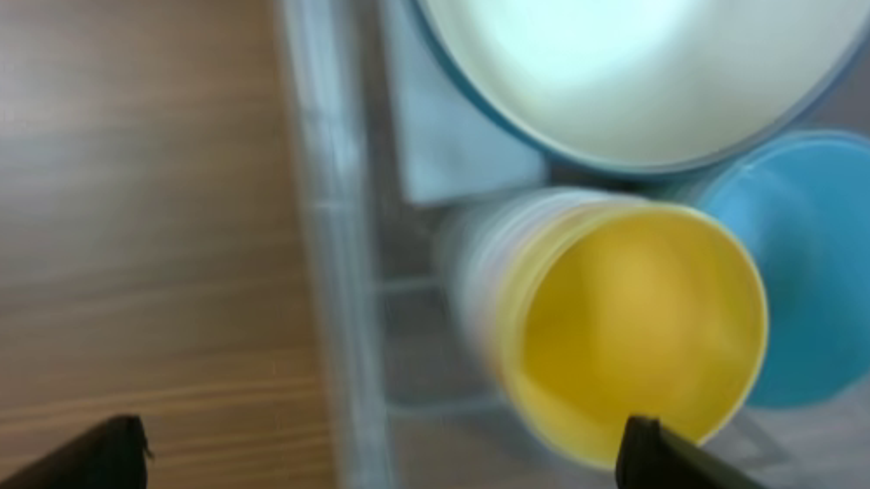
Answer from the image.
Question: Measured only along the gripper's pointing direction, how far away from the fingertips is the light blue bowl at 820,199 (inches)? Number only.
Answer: 7.2

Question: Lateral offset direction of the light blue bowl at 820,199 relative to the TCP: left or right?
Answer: right

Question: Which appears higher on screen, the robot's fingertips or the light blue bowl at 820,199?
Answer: the light blue bowl at 820,199

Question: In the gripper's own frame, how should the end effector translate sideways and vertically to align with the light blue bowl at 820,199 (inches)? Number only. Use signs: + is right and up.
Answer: [8.3, -1.1]

